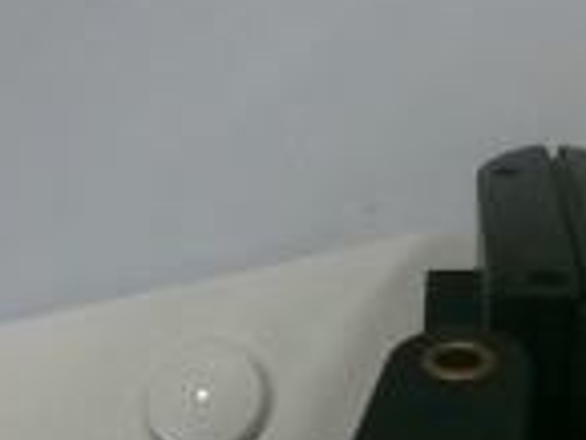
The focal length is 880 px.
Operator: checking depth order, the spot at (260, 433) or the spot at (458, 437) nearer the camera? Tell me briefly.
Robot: The spot at (458, 437) is closer to the camera.
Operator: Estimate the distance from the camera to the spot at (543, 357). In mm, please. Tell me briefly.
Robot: I'd say 76 mm.
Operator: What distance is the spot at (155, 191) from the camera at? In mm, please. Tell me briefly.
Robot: Close to 170 mm.
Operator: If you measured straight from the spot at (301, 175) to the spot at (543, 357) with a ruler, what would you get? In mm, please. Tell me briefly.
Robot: Roughly 93 mm in a straight line.
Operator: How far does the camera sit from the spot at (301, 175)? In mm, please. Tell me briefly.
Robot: 165 mm.
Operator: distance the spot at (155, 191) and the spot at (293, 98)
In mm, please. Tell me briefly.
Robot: About 31 mm, straight-line.
